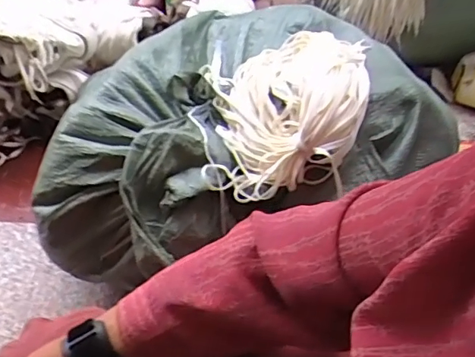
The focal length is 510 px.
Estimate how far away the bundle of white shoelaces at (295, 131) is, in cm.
78.6
